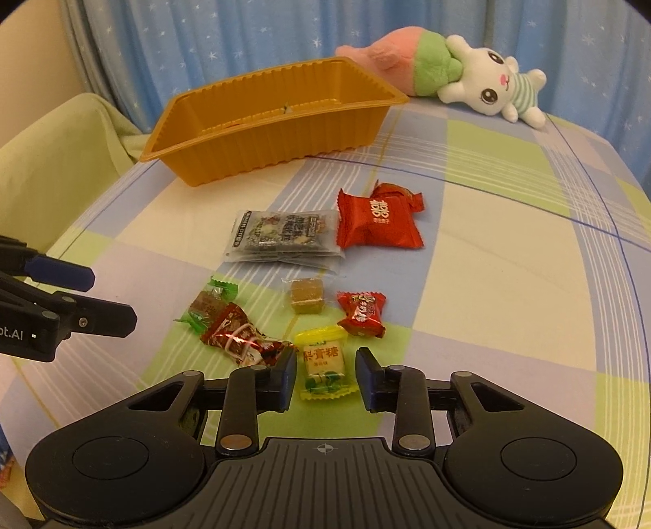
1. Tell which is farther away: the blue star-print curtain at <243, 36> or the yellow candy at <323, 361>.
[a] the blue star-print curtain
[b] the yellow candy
a
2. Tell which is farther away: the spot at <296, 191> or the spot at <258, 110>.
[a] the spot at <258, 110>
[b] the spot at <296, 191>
a
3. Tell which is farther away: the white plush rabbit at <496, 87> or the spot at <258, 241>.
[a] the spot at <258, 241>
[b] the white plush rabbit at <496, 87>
b
